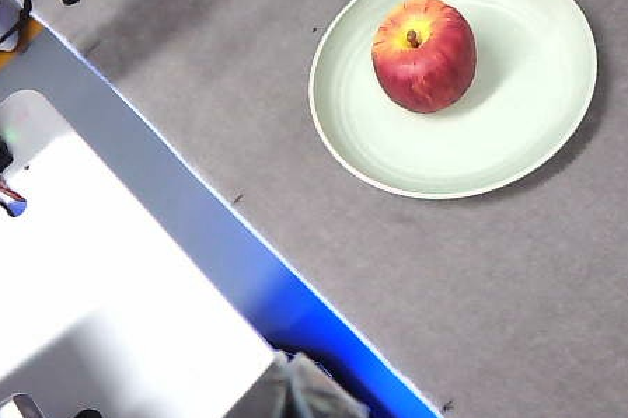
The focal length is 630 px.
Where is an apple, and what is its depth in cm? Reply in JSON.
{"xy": [425, 54], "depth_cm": 40.9}
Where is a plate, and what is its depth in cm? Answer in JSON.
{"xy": [517, 101], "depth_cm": 45.6}
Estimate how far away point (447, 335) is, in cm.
42.0
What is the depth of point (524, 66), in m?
0.463
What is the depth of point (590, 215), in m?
0.422
